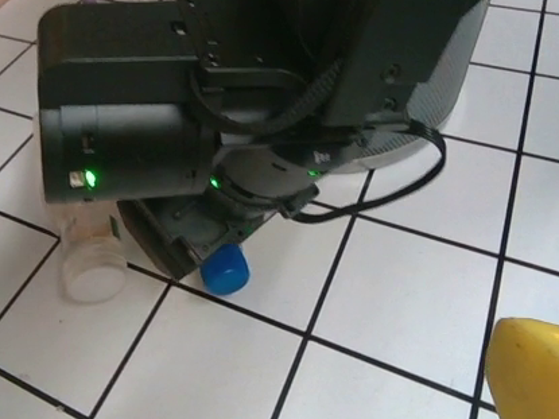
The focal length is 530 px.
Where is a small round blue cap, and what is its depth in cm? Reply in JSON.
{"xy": [228, 270], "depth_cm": 33.1}
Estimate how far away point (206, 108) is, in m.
0.173
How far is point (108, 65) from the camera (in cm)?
16.1
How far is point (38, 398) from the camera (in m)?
0.328
